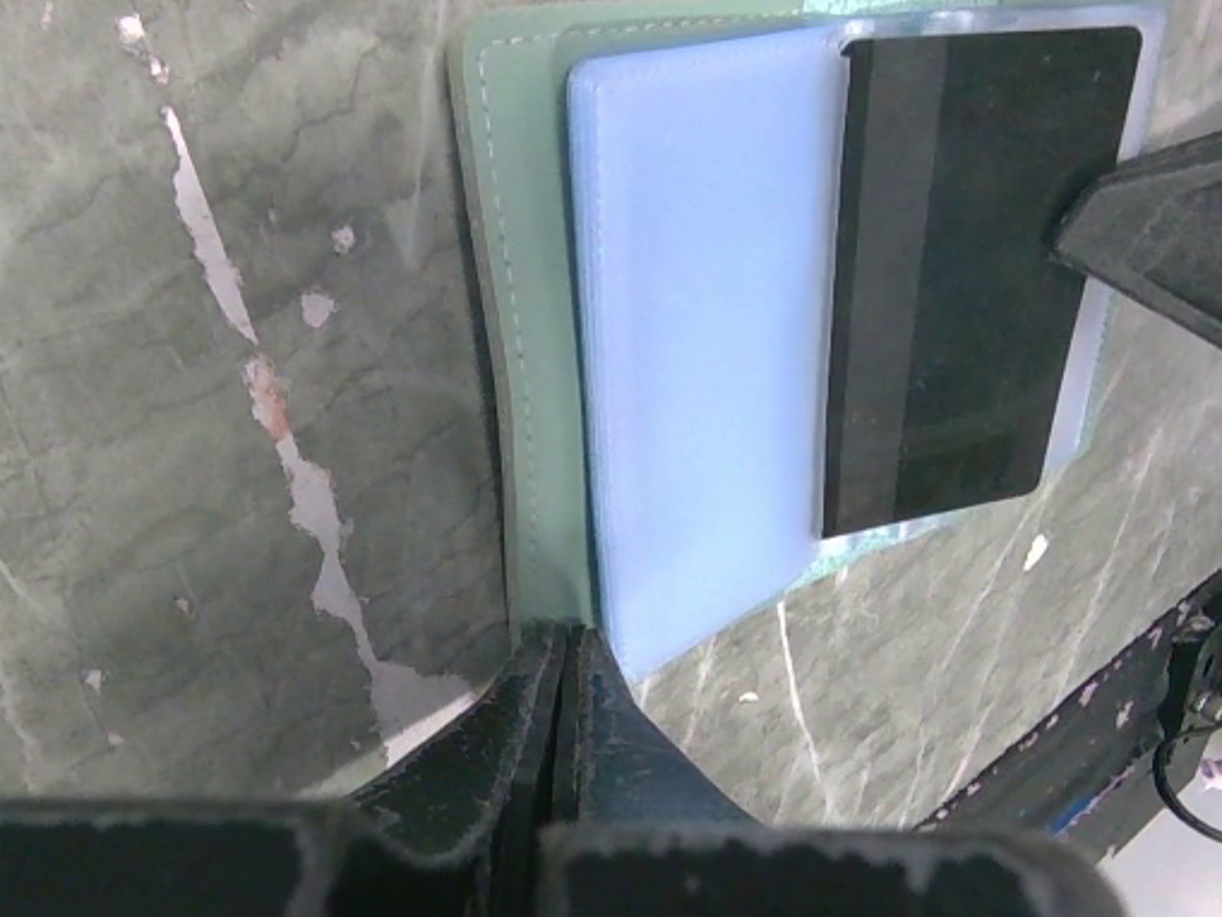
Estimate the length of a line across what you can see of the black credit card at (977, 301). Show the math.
Physical size ≈ 8.6 cm
Edges: (964, 506), (994, 34)
Size in the image = √((994 − 964)² + (506 − 34)²) = 473 px
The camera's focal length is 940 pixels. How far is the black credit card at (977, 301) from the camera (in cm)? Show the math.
Depth = focal length × physical size / size in the image = 940 × 8.6 / 473 = 17.1 cm
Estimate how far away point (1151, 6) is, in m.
0.173
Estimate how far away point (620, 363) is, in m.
0.131
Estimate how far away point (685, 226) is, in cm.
12.9
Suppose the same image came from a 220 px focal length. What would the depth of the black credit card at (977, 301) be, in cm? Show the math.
Depth = focal length × physical size / size in the image = 220 × 8.6 / 473 = 4.0 cm
